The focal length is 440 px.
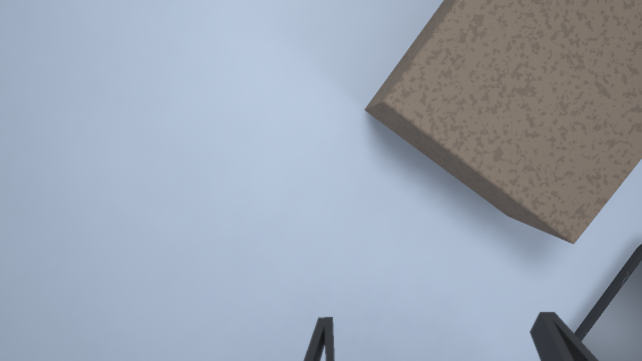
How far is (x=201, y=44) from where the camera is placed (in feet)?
0.854

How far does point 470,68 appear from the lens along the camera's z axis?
0.638 feet

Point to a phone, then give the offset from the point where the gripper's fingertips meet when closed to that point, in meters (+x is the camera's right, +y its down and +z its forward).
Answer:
(617, 317), offset (0.159, 0.051, 0.168)

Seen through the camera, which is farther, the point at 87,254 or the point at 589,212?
the point at 87,254

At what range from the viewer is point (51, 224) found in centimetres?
27.0

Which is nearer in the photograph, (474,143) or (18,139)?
(474,143)

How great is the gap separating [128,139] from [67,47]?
0.064m

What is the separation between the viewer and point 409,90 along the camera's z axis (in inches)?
7.67

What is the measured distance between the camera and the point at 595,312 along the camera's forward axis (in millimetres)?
278

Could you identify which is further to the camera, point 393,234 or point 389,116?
point 393,234

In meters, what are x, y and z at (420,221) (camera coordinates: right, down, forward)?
(0.063, 0.026, 0.275)

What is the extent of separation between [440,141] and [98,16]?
0.689 feet

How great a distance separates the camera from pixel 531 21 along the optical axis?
193 millimetres

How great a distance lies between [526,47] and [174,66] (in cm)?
19.1

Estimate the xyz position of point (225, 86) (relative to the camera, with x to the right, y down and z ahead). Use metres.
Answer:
(-0.058, -0.057, 0.263)

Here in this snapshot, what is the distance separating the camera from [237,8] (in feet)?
0.848

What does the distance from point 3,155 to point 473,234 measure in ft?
0.963

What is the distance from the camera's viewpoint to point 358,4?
0.260 metres

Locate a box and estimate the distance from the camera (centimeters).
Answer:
(526, 103), 19.7 centimeters
